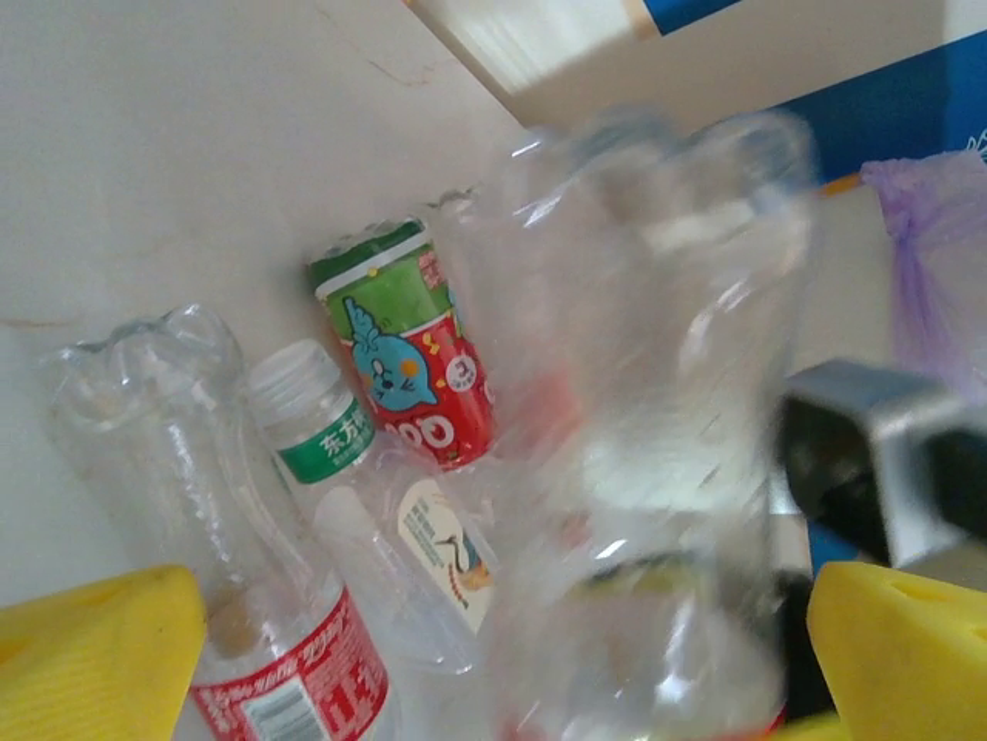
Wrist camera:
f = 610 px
Hooking the barcode and towing it rightward across the picture would take it which way, toward the centre or away from the centre? Toward the centre
If horizontal pixel positions are counted from the image's left edge, is the barcode's value smaller or larger than the gripper's? Smaller
The lilac bag located at (933, 199) would end up on which side, right or left, if the picture were turned through 360°? Right
